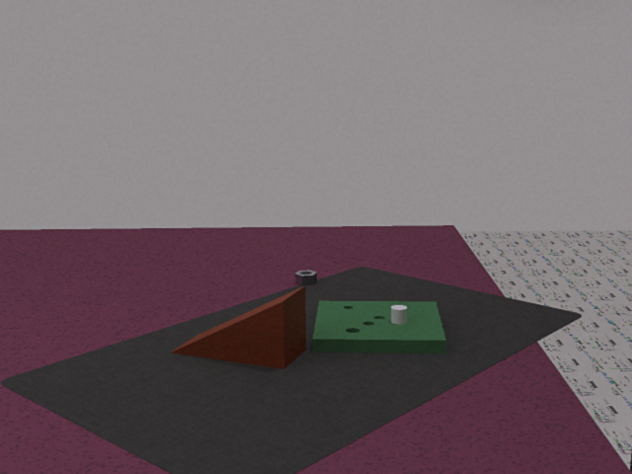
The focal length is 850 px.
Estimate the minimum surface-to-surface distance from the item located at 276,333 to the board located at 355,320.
0.007 m

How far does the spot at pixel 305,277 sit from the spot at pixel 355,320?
0.195 m

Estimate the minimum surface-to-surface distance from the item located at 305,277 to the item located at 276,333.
0.215 m

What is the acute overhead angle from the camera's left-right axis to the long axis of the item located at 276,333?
22 deg

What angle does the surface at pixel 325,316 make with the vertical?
90 deg

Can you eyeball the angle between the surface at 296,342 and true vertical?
0 deg

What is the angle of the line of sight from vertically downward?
77 deg

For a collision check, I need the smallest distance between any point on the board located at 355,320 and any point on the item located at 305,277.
0.115 m

